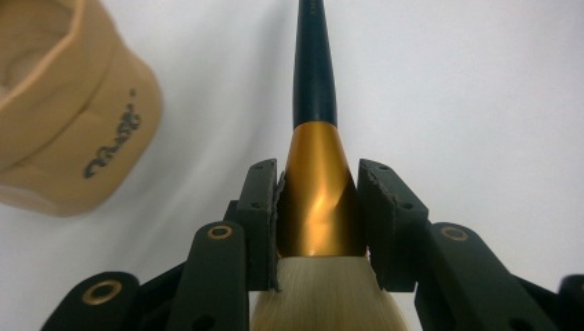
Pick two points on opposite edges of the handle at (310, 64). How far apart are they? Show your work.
Physical size ≈ 1.3 cm
Opposite edges: (295, 64), (331, 64)
Size in pixels = 331 − 295 = 36 px
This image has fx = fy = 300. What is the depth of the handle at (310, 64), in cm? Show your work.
Depth = focal length × physical size ÷ size in pixels = 300 × 1.3 ÷ 36 = 10.8 cm
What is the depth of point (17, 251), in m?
0.140
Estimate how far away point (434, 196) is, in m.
0.166
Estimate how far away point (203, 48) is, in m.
0.174
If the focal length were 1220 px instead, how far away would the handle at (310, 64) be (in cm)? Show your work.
Depth = focal length × physical size ÷ size in pixels = 1220 × 1.3 ÷ 36 = 44.1 cm
